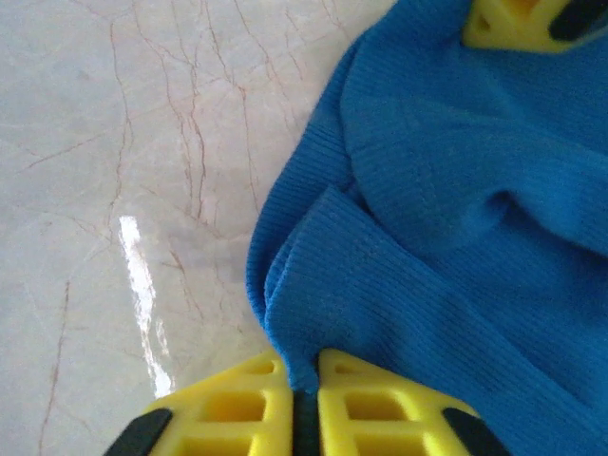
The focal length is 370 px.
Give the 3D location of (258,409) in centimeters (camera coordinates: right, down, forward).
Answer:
(-0.8, 3.4, 7.1)

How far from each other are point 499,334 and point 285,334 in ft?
0.170

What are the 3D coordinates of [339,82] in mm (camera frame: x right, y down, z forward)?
(11, -40, 101)

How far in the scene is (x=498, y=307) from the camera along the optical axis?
9.4cm

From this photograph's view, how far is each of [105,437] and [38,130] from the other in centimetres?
8.2

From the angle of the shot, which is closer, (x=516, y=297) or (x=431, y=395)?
(x=431, y=395)

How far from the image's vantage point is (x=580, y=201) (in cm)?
9.4

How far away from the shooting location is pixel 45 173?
98 mm

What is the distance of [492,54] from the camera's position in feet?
0.329

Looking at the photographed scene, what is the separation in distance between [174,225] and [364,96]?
0.199 ft

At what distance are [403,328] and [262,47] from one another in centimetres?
8.4

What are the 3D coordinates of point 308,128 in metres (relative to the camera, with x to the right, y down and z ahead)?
(0.002, -0.027, 0.100)

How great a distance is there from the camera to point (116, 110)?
0.101 m

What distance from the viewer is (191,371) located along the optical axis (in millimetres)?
96

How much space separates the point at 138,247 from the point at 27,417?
0.050m

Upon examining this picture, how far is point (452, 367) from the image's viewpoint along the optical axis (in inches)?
3.54

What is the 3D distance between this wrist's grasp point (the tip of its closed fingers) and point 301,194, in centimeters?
4.4

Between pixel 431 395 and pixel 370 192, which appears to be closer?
pixel 431 395

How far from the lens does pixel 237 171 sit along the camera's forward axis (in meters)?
0.100

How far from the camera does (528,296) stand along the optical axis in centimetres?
9.4

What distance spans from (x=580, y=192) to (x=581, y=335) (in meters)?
0.036

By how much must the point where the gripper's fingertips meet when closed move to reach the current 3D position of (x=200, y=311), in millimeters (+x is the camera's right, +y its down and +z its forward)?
(-27, -14, 4)

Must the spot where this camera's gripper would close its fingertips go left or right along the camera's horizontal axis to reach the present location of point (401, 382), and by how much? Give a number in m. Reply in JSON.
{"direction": "right", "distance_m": 0.018}
